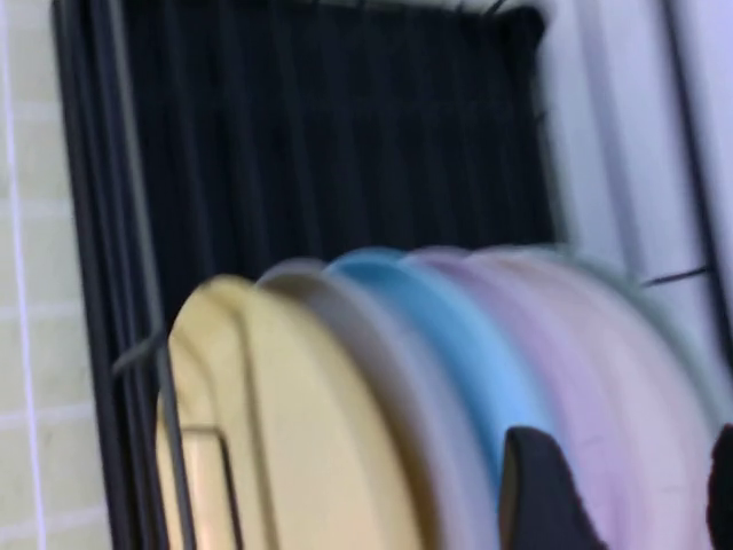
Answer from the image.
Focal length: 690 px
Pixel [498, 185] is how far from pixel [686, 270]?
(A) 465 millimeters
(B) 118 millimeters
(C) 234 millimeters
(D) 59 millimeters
B
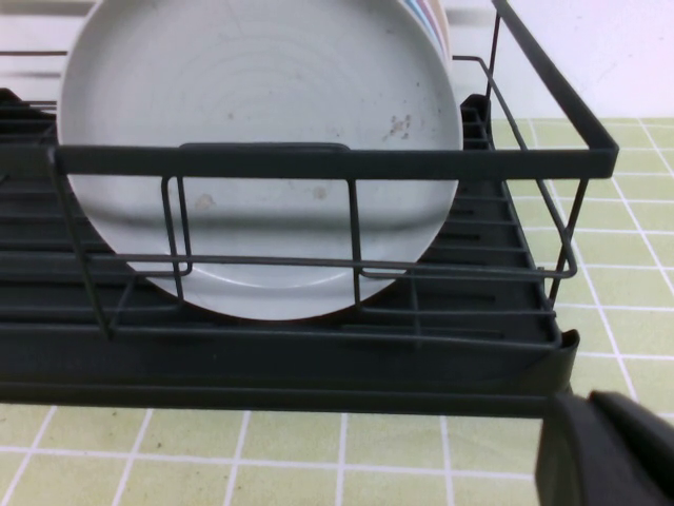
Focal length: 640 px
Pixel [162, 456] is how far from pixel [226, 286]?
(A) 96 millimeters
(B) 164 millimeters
A
